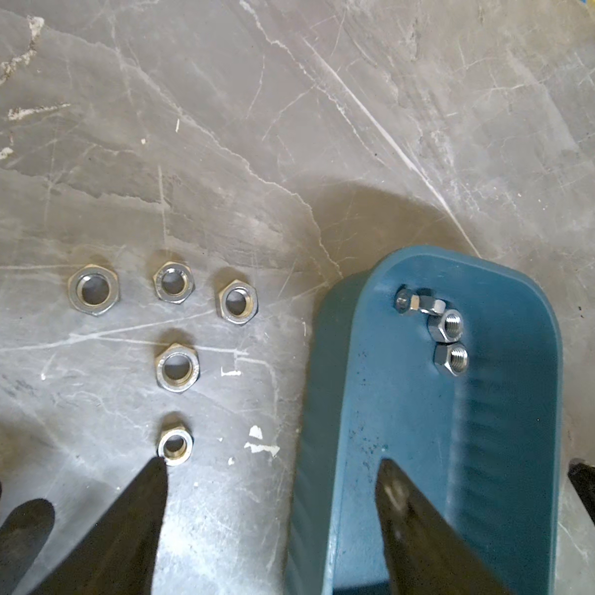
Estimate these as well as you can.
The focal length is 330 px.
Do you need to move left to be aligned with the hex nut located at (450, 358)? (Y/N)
N
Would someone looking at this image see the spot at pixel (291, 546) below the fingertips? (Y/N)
Y
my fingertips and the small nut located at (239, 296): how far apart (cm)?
12.3 centimetres
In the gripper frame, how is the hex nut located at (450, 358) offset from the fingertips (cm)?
14.0 centimetres to the right, 7.0 centimetres down, 14.0 centimetres forward
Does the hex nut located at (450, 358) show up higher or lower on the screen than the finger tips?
higher
